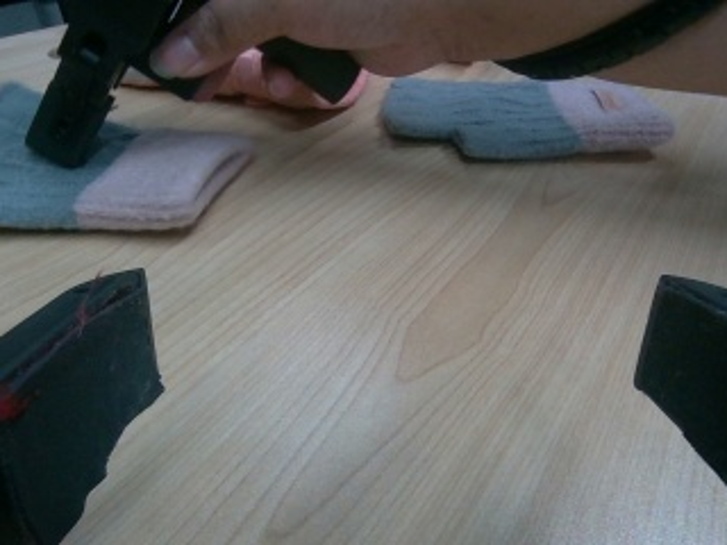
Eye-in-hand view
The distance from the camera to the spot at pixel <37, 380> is 5.8 cm.
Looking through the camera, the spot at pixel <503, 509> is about 12.6 cm away.
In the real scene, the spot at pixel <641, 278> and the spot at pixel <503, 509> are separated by 11.9 cm, point to point.
